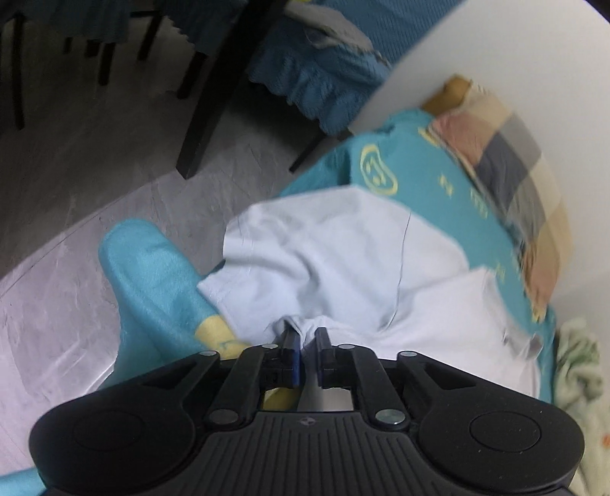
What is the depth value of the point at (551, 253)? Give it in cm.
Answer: 69 cm.
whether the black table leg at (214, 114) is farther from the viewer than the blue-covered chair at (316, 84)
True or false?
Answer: False.
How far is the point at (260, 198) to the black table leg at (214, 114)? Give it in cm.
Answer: 29 cm.
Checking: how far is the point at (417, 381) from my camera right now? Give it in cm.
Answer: 8 cm.
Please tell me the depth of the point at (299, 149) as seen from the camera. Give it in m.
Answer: 0.96 m.
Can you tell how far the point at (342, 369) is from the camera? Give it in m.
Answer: 0.10 m.
